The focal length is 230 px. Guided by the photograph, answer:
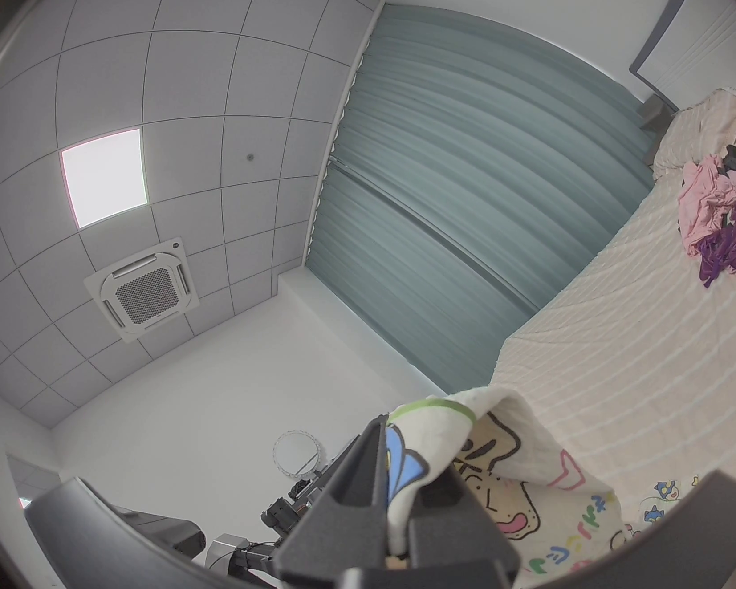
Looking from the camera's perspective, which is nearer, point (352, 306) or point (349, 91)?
point (349, 91)

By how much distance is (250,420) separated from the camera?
2.187 meters

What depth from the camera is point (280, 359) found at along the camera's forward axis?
2753mm

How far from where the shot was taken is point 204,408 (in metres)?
2.115

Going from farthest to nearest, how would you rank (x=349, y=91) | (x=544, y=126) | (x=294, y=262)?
(x=294, y=262) > (x=349, y=91) > (x=544, y=126)

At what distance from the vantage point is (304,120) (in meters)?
1.838

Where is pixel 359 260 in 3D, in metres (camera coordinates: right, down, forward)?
(-0.095, -0.389, 2.654)

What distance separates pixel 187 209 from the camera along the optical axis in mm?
1617

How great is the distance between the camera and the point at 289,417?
7.612ft

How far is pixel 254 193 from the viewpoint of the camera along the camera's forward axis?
2.042m

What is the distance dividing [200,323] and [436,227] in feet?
9.554

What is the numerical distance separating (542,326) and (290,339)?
279.5 centimetres

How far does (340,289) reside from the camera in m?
3.109

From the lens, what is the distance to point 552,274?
140.4 cm

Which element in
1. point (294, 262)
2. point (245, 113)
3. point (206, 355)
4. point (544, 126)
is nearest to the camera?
point (544, 126)

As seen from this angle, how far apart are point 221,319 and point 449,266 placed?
113.27 inches

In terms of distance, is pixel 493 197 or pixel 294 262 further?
pixel 294 262

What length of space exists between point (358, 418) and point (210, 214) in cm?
262.9

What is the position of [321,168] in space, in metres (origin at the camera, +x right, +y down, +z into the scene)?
(-0.551, -1.432, 2.423)

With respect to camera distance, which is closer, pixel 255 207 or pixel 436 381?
pixel 255 207

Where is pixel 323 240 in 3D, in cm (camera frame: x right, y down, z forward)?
(-59.4, -70.7, 296.8)

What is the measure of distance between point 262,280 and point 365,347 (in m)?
1.641

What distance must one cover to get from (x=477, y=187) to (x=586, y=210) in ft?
2.642
